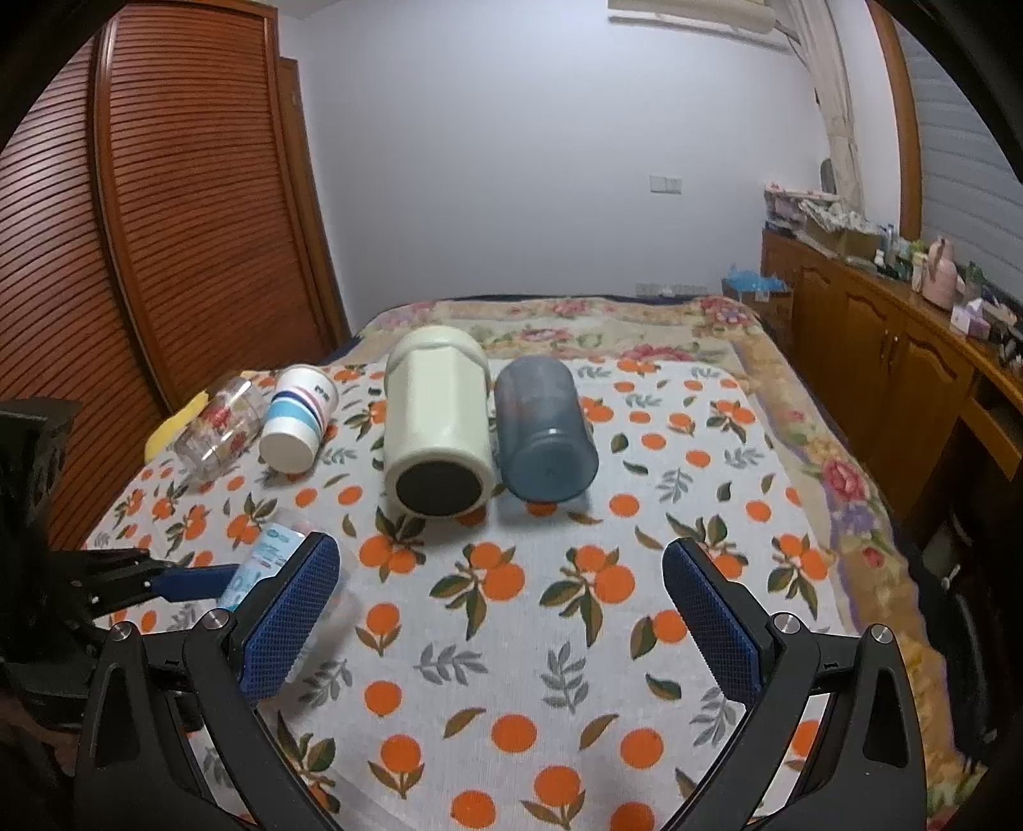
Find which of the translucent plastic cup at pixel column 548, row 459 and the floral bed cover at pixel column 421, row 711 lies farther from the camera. translucent plastic cup
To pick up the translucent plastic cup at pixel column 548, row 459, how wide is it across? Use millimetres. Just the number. 57
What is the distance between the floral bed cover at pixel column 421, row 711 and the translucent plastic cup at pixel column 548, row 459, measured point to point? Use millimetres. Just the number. 163
